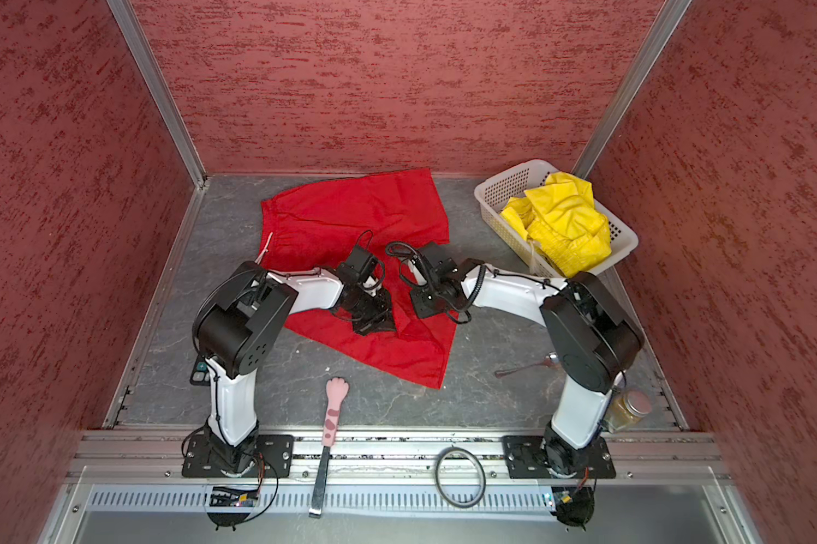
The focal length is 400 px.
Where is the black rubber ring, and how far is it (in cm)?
(481, 471), 72.8 cm
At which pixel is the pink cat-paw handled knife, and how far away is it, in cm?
(337, 389), 81.3 cm
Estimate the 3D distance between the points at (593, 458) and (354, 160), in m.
0.927
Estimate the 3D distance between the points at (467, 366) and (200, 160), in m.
0.966
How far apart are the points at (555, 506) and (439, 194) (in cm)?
77.0
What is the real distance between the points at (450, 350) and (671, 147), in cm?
68.2
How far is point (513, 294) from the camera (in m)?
0.592
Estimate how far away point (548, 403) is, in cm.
82.6
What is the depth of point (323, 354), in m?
0.885
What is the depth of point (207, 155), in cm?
122.0
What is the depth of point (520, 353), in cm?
89.0
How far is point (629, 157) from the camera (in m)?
1.043
